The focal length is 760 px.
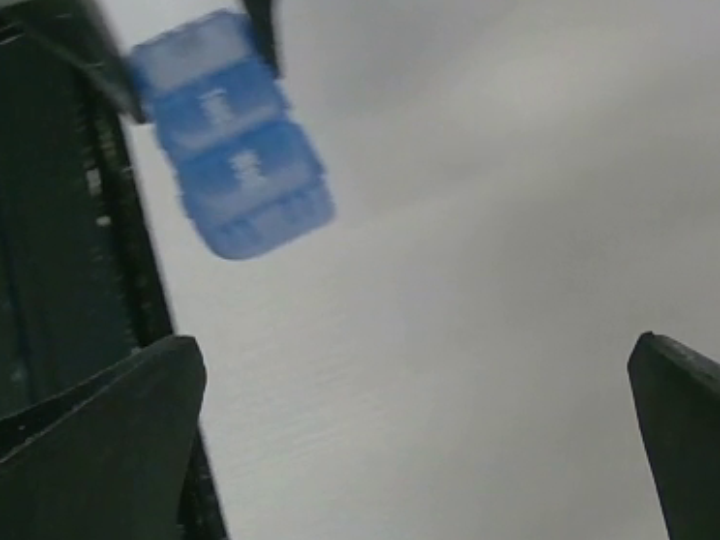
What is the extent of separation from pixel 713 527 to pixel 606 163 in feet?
0.965

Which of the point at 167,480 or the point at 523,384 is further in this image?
the point at 523,384

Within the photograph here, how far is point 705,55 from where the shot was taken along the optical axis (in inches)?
14.86

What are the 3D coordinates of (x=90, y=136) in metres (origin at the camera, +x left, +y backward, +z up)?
(0.152, -0.440, 0.076)

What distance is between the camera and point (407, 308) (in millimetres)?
379

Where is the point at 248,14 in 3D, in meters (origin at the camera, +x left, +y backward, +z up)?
(0.033, -0.226, 0.076)

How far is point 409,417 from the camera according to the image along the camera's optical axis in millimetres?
366

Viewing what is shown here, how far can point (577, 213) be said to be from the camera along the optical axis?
0.372m

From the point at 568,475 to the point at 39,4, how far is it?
28.2 centimetres

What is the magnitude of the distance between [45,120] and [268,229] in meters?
0.277

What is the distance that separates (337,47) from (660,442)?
33.7 centimetres

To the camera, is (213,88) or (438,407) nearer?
(213,88)

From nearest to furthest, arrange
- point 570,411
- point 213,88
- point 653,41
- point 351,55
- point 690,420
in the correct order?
point 690,420 → point 213,88 → point 570,411 → point 653,41 → point 351,55

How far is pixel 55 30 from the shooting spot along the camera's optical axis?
205 mm

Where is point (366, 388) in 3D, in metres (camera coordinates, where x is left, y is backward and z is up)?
(-0.004, -0.374, -0.058)

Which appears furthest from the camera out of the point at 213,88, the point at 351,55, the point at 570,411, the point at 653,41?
the point at 351,55

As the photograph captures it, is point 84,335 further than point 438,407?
Yes

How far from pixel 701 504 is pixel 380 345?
0.888ft

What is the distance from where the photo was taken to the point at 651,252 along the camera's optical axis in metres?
0.360

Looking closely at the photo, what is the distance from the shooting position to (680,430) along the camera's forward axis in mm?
119

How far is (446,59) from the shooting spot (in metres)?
0.407

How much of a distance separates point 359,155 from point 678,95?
0.552ft

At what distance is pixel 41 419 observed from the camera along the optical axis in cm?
10.3
